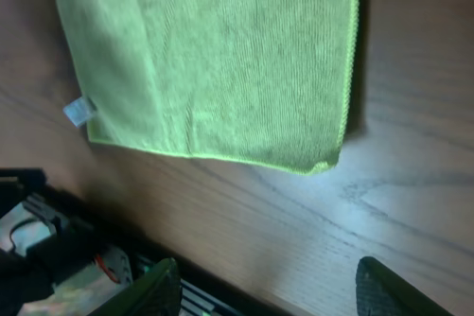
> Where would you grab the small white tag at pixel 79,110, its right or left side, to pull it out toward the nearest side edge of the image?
left
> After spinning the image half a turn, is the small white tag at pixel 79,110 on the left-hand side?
no
